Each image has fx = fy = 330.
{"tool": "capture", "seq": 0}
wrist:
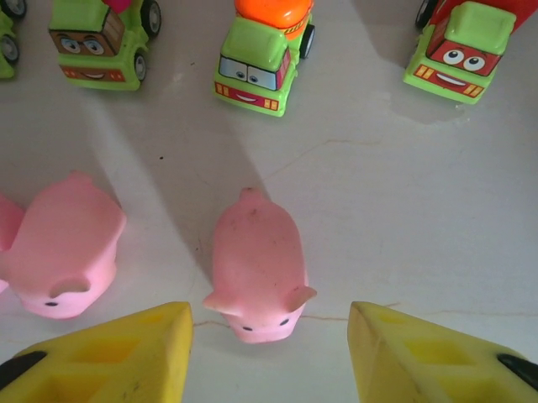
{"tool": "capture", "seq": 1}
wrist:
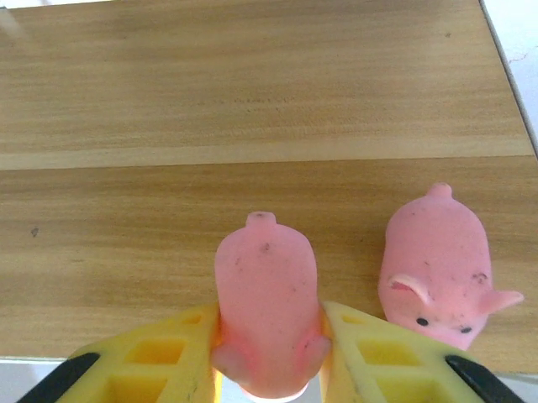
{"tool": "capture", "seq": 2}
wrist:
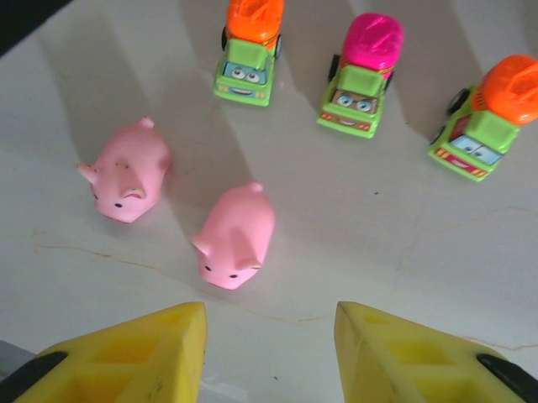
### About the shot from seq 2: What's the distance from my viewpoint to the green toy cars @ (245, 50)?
151 mm.

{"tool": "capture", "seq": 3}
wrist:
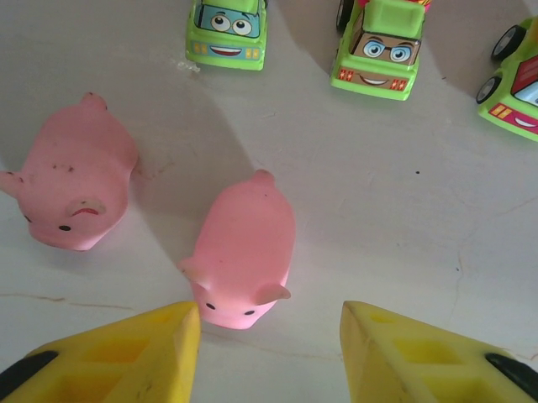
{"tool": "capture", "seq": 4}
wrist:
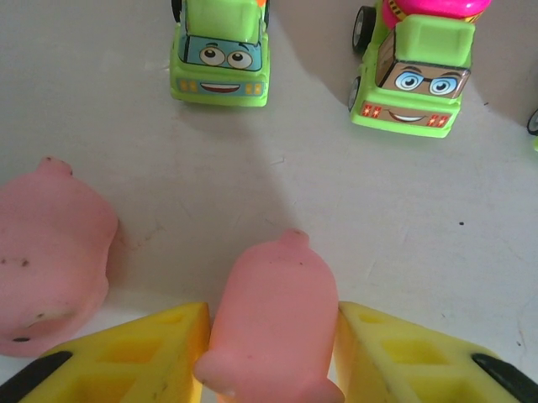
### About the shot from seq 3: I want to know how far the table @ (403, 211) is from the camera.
125 mm.

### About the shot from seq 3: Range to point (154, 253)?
119 mm.

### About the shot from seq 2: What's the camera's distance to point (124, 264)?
164 mm.

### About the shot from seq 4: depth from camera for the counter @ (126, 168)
104 mm.

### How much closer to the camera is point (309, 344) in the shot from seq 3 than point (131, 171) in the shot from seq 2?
31 mm.

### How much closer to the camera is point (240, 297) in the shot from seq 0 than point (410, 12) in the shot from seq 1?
71 mm.

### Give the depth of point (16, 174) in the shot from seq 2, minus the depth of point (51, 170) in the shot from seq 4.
93 mm.

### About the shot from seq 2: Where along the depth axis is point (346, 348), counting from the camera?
82 mm.

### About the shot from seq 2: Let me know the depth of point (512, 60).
142 mm.

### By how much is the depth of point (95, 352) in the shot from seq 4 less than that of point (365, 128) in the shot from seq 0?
67 mm.

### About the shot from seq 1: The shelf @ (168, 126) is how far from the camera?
154 mm.

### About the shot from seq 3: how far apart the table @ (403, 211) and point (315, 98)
55 mm.

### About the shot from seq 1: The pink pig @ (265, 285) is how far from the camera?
81 mm.

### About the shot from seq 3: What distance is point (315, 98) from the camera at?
131 mm.

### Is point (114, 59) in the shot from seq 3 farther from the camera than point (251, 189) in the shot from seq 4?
Yes.

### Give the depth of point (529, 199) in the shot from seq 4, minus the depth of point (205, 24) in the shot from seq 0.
-35 mm.

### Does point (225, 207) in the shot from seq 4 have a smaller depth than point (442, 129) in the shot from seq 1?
Yes.

